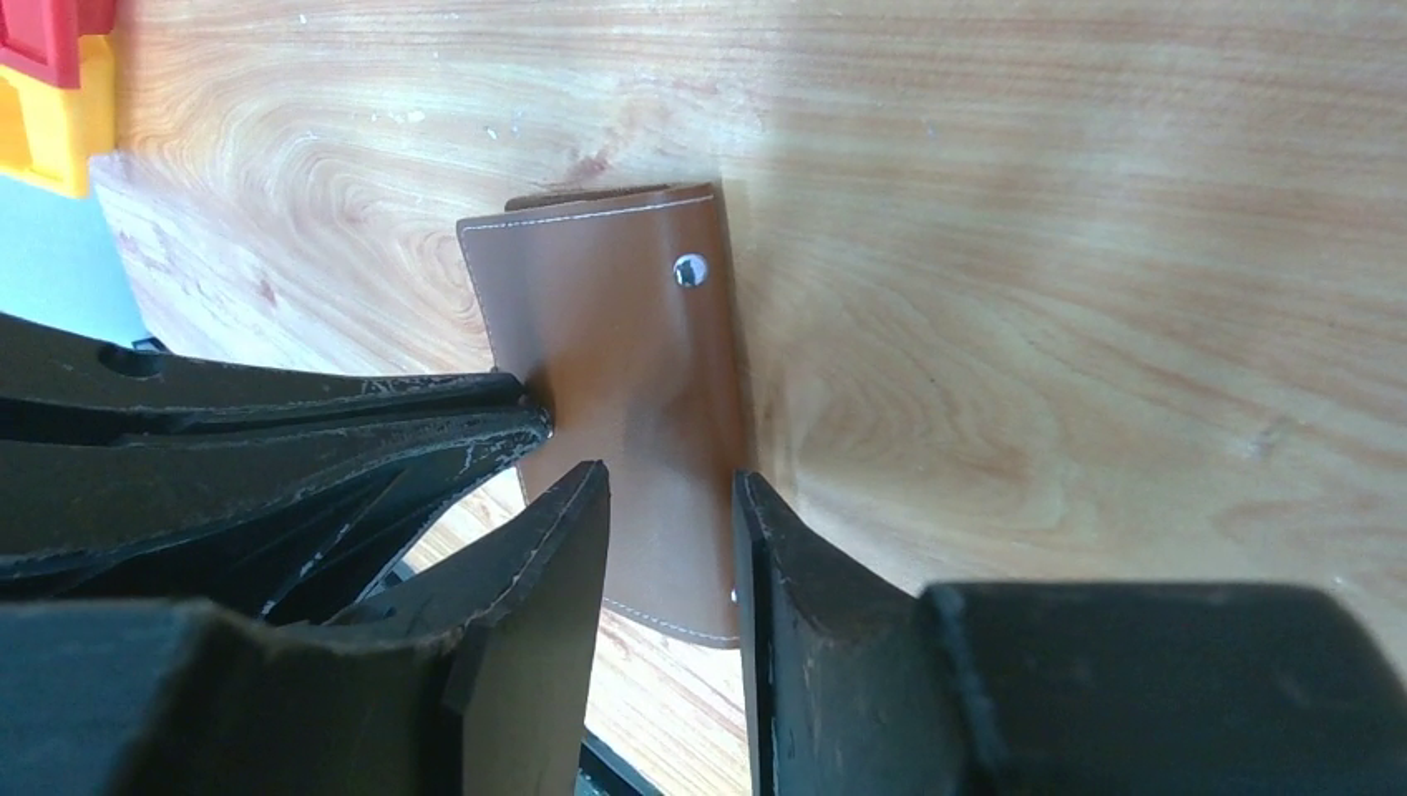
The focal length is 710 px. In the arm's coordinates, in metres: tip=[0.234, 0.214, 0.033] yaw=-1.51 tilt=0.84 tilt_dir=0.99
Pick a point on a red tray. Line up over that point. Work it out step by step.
Red tray: at (45, 42)
Going straight down, the gripper lands at: (688, 468)
Error right in the image ~ -0.392 m
Error up in the image ~ 0.099 m
Image right, in the arm's axes = (cos(yaw), sin(yaw)) = (cos(-1.51), sin(-1.51)) = (0.061, -0.998)
Image up, in the arm's axes = (-sin(yaw), cos(yaw)) = (0.998, 0.061)
Move = error right * image right + error up * image up = -0.392 * (0.061, -0.998) + 0.099 * (0.998, 0.061) = (0.075, 0.397) m
Target = tip + move = (0.234, 0.214) + (0.075, 0.397) = (0.309, 0.611) m
Distance to move = sqrt(0.075**2 + 0.397**2) = 0.404 m
Lined up already (within 0.02 m)? 0.404 >= 0.02, so no
